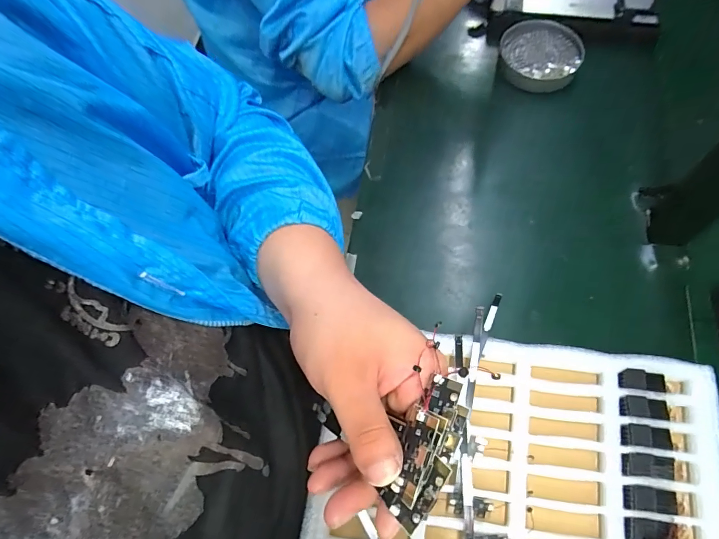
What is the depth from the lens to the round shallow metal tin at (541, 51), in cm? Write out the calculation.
Edges: (498, 56), (584, 56)
Real span across the line of sight: about 12.5 cm
Span in the image = 584 - 498 = 86 px
Focal length: about 390 px
Distance from the camera = focal length * real span / span in the image = 390 * 12.5 / 86 = 56.7 cm
